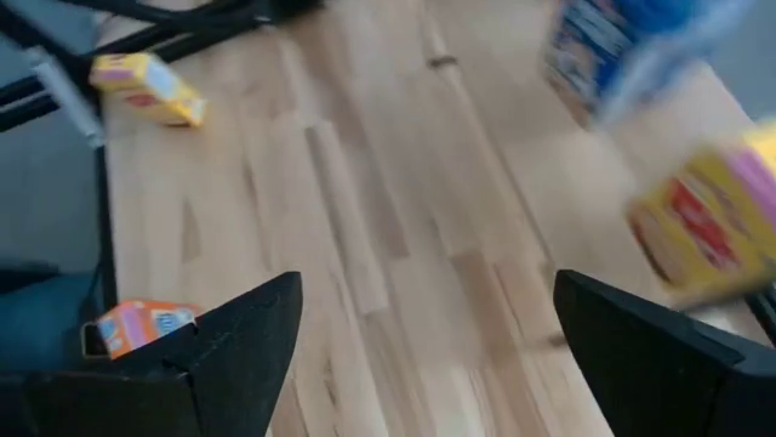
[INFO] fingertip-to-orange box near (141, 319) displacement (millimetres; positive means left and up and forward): +270, -179, +238
